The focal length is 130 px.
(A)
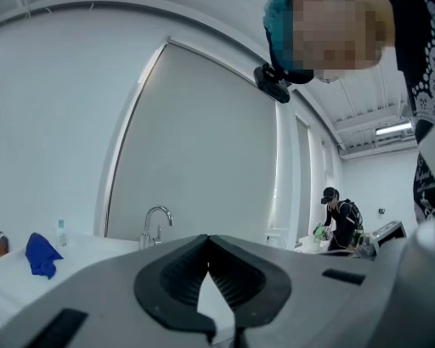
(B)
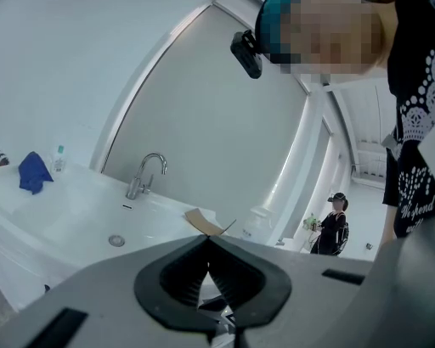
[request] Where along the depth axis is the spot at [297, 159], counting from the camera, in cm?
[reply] 135.8
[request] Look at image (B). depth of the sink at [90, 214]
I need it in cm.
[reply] 36.6
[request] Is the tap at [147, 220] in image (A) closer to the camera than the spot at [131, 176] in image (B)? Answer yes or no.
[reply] Yes
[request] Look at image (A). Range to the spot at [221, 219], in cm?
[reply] 101.6
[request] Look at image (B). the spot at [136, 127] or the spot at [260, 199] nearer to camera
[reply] spot at [136, 127]
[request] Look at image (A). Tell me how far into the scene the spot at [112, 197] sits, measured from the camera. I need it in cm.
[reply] 63.1
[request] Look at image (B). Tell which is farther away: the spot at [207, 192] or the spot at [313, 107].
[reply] spot at [313, 107]
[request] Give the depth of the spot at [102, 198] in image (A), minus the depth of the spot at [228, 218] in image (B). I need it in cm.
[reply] -62.1
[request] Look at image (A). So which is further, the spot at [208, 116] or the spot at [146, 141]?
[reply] spot at [208, 116]
